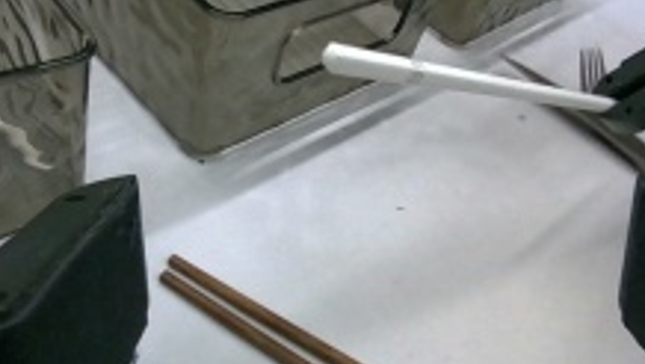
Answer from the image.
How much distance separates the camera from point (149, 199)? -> 25.8cm
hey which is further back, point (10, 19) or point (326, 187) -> Point (326, 187)
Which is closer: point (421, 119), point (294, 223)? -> Point (294, 223)
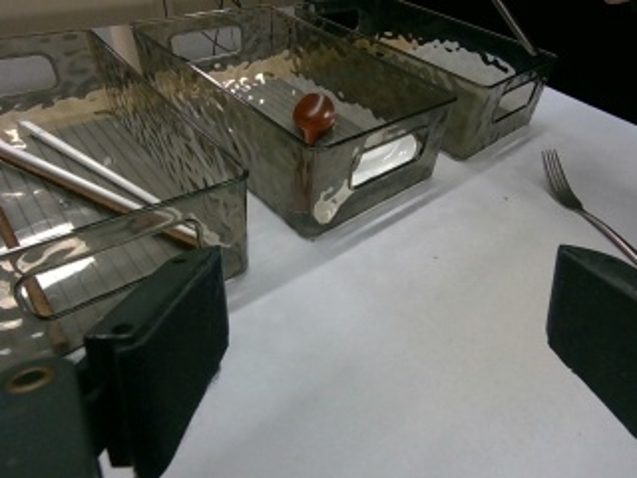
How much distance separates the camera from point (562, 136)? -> 46.8cm
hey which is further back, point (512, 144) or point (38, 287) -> Point (512, 144)
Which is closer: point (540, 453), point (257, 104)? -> Point (540, 453)
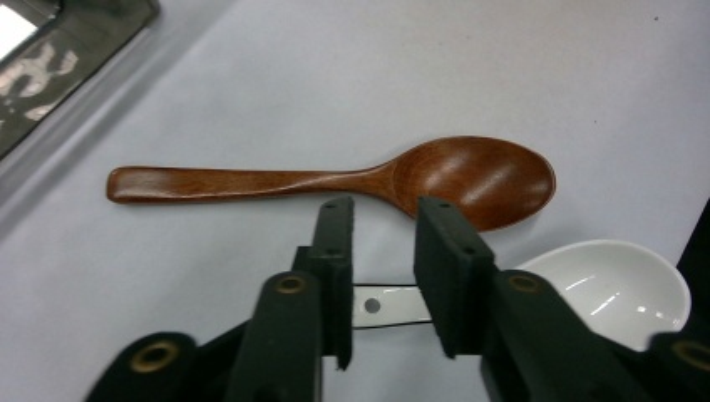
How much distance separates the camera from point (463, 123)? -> 17.0cm
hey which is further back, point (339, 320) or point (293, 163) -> Point (293, 163)
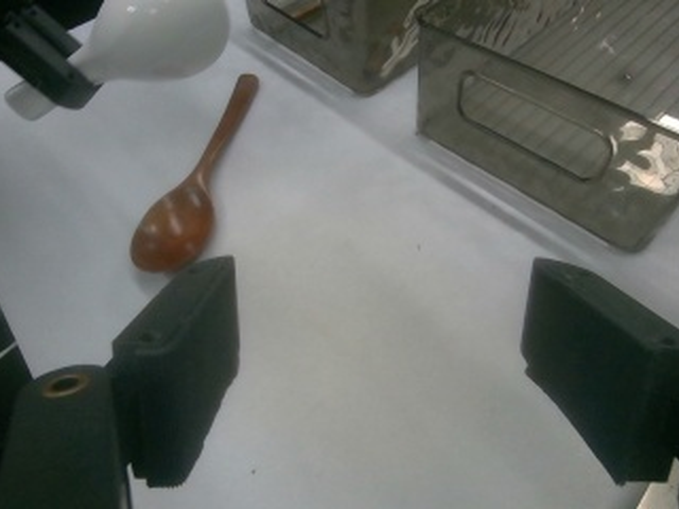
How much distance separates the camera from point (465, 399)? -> 20.5cm
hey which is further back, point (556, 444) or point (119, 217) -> Point (119, 217)
